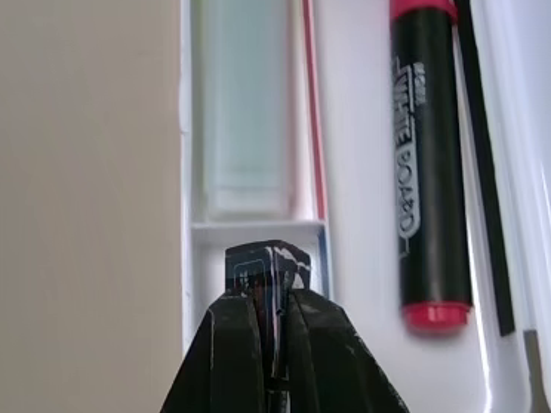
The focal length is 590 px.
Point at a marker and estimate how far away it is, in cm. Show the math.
Location: (428, 165)
Edges: (393, 133), (458, 129)
Apparent size = √((458 − 393)² + (133 − 129)²) = 65 px
True size ≈ 1.7 cm
Depth = focal length × true size / apparent size = 590 × 1.7 / 65 = 15.4 cm
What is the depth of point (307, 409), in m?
0.088
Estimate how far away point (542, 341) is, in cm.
14.2
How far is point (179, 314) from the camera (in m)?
0.161
